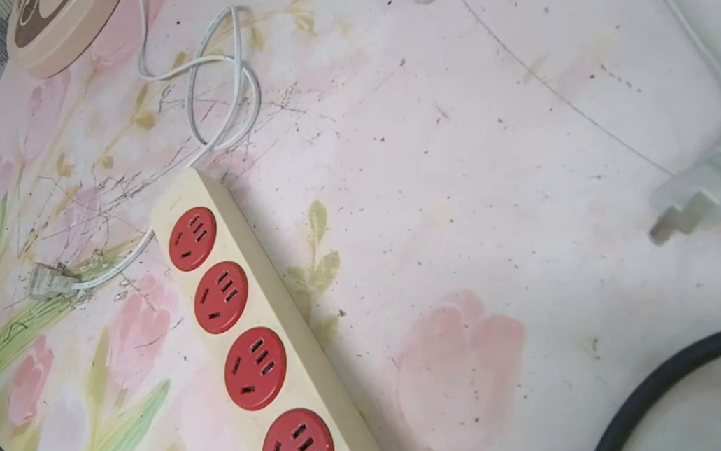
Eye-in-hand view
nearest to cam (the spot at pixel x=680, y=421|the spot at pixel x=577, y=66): The spot at pixel x=680, y=421.
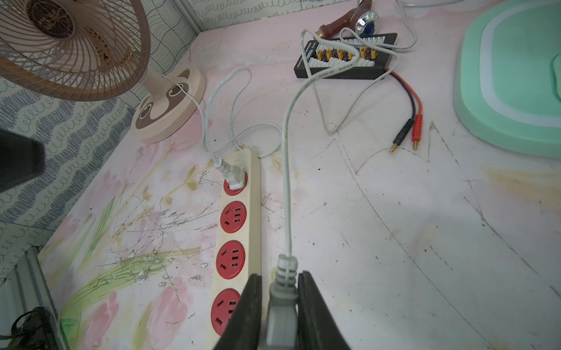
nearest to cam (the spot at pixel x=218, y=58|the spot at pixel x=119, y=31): The spot at pixel x=119, y=31.
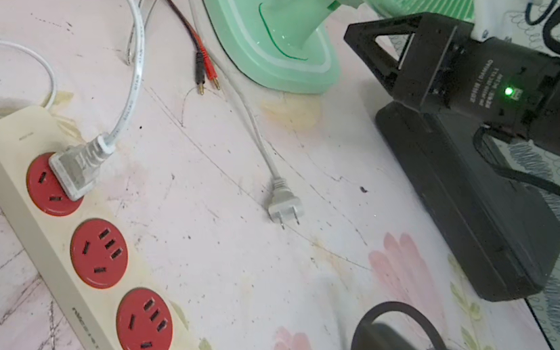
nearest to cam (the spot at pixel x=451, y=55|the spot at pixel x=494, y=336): The spot at pixel x=451, y=55.
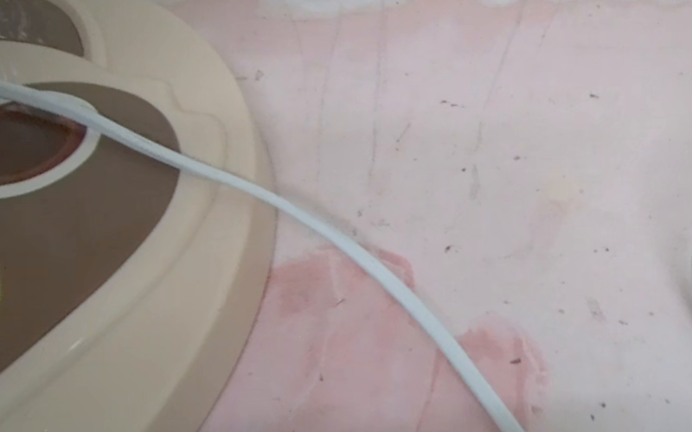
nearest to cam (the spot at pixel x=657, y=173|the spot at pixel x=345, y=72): The spot at pixel x=657, y=173.
